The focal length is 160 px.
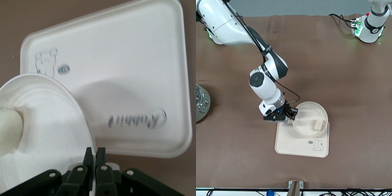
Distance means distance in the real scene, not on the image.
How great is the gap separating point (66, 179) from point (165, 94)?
16.2cm

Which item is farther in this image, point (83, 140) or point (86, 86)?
point (86, 86)

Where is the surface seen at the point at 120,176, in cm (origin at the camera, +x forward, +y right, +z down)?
(11.1, 1.6, 5.6)

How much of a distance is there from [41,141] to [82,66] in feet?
0.441

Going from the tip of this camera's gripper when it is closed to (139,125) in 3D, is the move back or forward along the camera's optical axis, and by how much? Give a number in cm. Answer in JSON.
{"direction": "forward", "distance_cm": 5.9}

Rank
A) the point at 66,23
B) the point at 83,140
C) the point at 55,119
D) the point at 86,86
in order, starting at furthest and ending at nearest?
1. the point at 66,23
2. the point at 86,86
3. the point at 55,119
4. the point at 83,140

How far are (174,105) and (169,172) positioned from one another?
0.089m

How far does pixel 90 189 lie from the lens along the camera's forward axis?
0.127m

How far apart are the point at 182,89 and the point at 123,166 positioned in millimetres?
137

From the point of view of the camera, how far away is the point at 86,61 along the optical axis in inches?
10.48

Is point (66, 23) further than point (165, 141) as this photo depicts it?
Yes

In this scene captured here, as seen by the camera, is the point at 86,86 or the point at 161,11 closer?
the point at 161,11

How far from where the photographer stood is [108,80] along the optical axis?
247mm

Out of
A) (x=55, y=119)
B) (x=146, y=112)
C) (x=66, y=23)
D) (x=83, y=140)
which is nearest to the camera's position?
(x=83, y=140)

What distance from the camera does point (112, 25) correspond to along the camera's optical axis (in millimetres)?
250

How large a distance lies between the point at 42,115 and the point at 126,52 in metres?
0.150

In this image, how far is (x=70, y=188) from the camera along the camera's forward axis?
89mm

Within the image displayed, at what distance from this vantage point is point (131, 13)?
9.33 inches

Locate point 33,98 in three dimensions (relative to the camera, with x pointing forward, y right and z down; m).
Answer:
(0.212, -0.084, 0.001)

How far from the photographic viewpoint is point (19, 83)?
204 mm

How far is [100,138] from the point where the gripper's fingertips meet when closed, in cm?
8.3

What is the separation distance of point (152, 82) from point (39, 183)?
180mm

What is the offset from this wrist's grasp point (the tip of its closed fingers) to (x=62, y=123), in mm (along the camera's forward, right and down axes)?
(30, -41, -29)

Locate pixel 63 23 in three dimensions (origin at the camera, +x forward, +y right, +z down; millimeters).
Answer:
(297, -64, -140)

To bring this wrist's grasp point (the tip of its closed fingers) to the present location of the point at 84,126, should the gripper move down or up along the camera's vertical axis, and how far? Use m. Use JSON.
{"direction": "up", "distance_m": 0.028}

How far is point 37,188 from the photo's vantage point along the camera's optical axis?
0.098 metres

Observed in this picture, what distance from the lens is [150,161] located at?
0.214 metres
